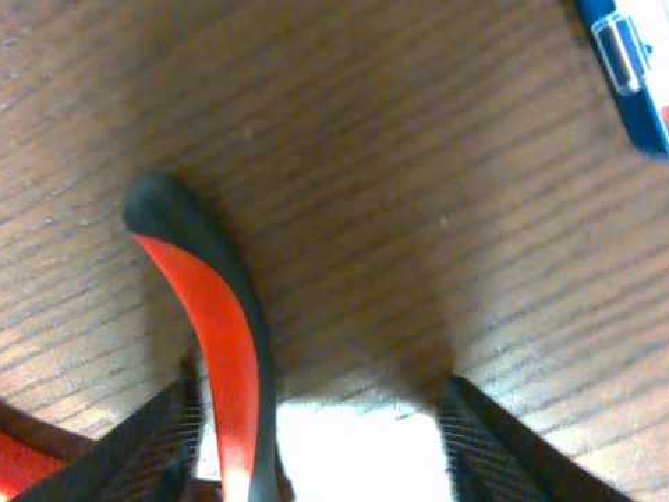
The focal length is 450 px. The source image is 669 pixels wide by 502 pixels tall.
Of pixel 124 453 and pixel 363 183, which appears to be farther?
pixel 363 183

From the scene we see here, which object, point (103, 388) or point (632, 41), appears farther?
point (103, 388)

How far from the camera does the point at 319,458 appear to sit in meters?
0.101

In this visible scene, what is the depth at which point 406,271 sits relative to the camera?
90 mm

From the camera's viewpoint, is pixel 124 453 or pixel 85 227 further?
pixel 85 227

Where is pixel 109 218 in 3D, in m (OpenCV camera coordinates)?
(-0.044, -0.006, 0.086)

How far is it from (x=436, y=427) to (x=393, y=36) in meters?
0.079

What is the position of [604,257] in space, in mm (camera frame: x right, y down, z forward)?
(53, 1, 90)

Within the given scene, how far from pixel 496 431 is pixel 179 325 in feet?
0.204

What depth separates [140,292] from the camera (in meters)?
0.090

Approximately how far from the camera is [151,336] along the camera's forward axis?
0.092 meters

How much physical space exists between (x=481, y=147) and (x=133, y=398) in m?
0.088

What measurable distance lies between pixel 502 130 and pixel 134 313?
0.080 m

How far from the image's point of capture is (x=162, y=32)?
0.077 meters

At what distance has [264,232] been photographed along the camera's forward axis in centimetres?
8.7

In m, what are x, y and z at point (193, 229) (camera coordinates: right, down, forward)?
(-0.026, -0.004, 0.082)

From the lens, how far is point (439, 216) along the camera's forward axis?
0.285ft

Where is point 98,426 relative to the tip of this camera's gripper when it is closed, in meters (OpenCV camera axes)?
(-0.049, 0.004, 0.003)

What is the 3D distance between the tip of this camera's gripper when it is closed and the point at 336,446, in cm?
1.1

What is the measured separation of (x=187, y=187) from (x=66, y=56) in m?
0.031

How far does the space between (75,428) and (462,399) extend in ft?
0.272

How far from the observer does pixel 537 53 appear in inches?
3.14

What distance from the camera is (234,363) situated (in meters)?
0.083

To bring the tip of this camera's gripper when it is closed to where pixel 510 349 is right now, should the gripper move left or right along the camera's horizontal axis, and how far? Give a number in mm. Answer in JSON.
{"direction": "right", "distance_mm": 40}
